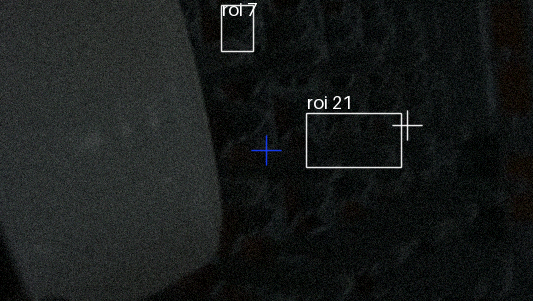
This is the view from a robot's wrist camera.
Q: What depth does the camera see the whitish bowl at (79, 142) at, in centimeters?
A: 13.5 cm
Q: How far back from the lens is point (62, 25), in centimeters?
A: 13.6 cm
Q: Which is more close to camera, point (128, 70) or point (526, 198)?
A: point (128, 70)
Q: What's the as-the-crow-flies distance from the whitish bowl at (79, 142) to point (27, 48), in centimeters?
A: 2.5 cm
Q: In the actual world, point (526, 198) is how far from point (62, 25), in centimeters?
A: 45.0 cm
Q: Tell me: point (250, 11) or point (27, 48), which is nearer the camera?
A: point (27, 48)
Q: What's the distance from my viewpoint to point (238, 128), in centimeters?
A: 32.2 cm
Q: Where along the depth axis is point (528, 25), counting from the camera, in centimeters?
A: 45.8 cm
